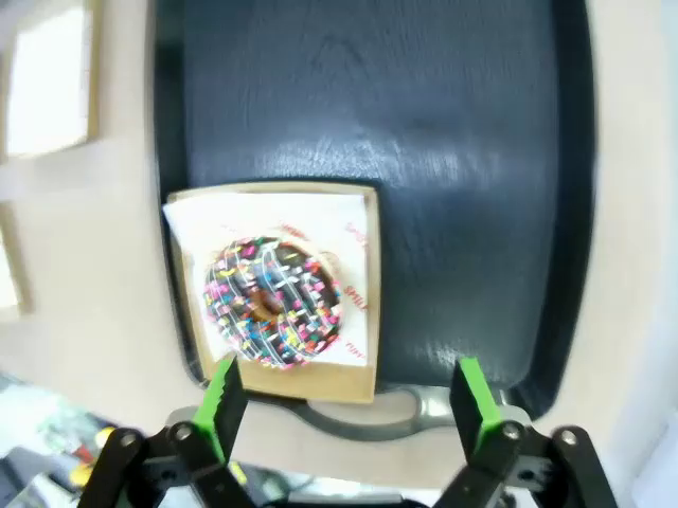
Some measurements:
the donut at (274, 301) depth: 23.6 cm
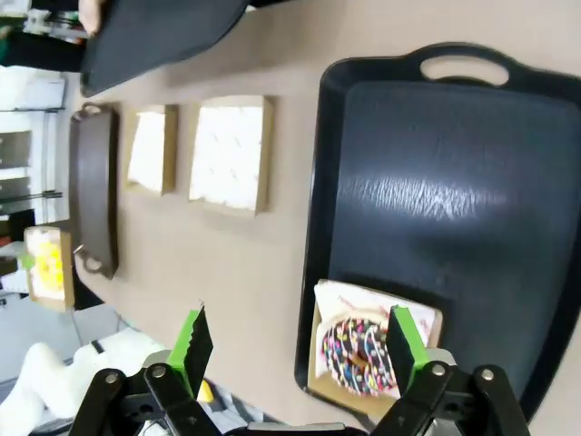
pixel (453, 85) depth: 26.6 cm
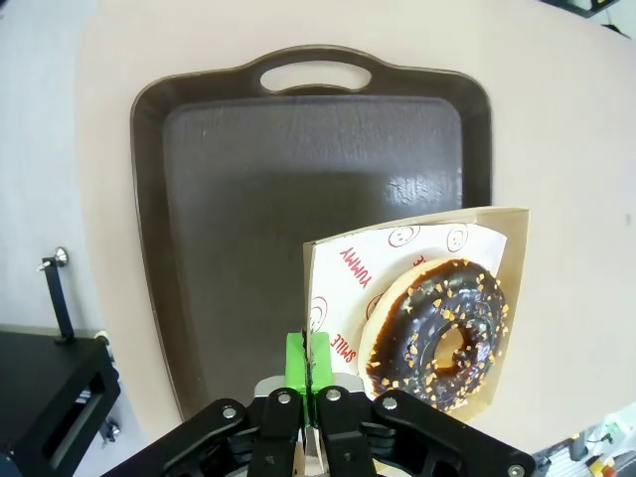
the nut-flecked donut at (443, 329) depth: 17.0 cm
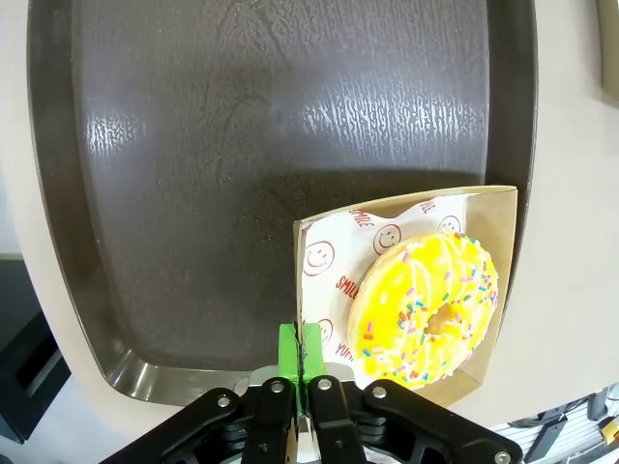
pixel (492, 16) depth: 15.5 cm
